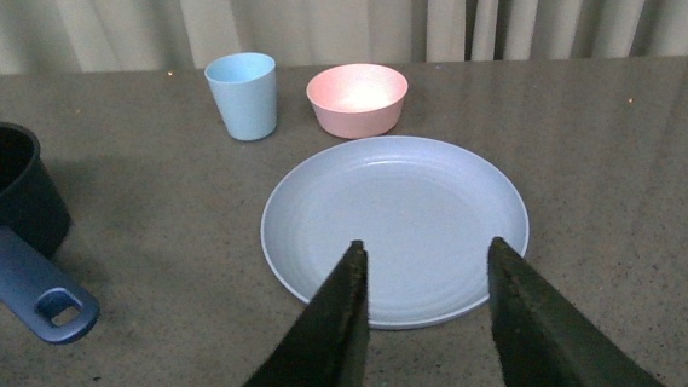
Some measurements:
Measured at the fingertips, my distance to the light blue plate @ (395, 223) is 34 centimeters.
